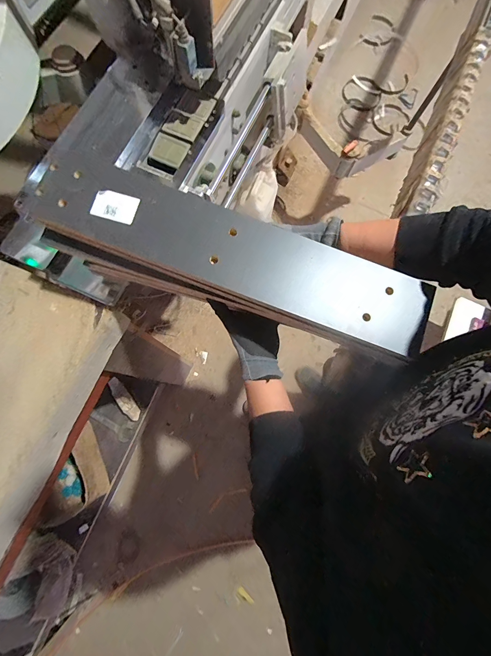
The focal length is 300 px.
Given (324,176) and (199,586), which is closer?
(199,586)

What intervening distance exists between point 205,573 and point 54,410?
115.9 cm

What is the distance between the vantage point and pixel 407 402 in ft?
1.072

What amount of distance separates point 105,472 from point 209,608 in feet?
2.470

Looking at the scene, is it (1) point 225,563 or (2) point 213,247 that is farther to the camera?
(1) point 225,563

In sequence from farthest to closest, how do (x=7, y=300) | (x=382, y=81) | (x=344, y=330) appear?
(x=382, y=81) → (x=7, y=300) → (x=344, y=330)

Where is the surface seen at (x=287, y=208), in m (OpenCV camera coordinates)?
(0.239, -0.679, 1.718)

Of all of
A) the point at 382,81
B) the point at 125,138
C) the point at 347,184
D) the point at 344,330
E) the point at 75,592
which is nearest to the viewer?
the point at 344,330

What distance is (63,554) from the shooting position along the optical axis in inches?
38.16

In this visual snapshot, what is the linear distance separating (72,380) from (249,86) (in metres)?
0.880

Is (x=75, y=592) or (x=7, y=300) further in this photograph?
(x=75, y=592)

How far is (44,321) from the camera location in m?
0.552

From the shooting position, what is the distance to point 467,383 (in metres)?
0.265

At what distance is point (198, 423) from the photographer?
1460 mm

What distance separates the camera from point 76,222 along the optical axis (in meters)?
0.413

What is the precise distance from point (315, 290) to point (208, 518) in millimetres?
1341

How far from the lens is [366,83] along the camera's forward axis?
1.921 meters

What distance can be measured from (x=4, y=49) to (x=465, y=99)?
106.0 cm

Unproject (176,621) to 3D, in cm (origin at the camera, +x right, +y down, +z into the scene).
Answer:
(-27.4, 116.9, 120.2)

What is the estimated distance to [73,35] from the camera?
192.8cm

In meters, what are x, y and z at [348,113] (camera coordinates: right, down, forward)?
(0.636, -1.329, 1.872)

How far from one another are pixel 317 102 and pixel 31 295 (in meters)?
2.256

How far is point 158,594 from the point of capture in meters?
1.247
